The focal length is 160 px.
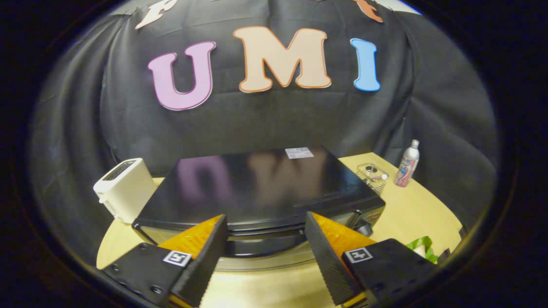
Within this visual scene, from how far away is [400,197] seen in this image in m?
0.378

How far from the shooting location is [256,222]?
0.149 meters

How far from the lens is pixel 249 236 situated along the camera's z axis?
0.137 metres

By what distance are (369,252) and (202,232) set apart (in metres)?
0.118

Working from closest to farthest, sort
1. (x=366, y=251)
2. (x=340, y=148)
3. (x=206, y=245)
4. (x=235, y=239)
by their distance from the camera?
1. (x=366, y=251)
2. (x=206, y=245)
3. (x=235, y=239)
4. (x=340, y=148)

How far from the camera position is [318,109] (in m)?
0.589

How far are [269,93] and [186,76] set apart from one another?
0.328m

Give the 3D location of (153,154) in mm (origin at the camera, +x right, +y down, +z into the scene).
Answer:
(-542, 3, 572)

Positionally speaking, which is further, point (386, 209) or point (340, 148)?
point (340, 148)

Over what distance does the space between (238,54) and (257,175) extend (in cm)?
49.8

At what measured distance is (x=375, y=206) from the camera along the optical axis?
15.5 cm

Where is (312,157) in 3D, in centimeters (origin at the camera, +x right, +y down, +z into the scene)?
(7.0, 0.8, 28.4)

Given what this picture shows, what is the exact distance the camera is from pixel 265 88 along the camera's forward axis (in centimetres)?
52.2

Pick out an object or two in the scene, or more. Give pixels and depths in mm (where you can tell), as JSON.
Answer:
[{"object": "small bottle", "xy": [407, 163]}, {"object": "white toaster", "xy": [125, 189]}, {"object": "handle bar", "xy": [265, 243], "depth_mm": 136}, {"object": "clear plastic box", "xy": [373, 175]}, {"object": "black toaster oven", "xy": [257, 189], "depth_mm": 202}]

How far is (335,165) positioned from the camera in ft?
0.828

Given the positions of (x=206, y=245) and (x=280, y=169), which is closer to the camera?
(x=206, y=245)

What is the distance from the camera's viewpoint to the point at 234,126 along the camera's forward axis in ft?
1.898

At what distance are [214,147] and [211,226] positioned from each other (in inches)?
20.91
